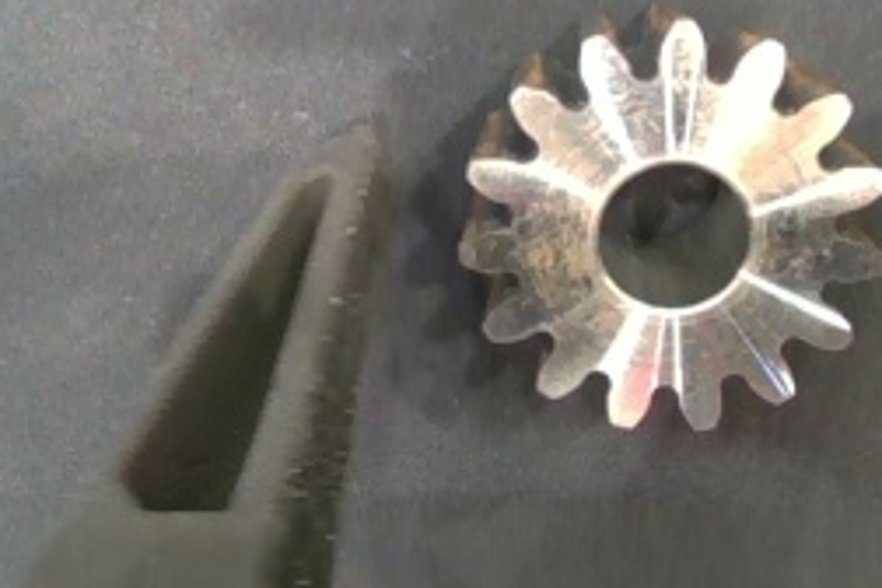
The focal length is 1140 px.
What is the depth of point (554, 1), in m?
0.128
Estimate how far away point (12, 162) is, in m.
0.135
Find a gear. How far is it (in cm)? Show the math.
Pixel: (680, 127)
Edge pixels: (484, 140), (820, 289)
Apparent size = sqrt((820 - 484)^2 + (289 - 140)^2) = 368 px
Physical size ≈ 3.7 cm
Distance = focal length * physical size / apparent size = 1140 * 3.7 / 368 = 11.5 cm
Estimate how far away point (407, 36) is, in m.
0.130
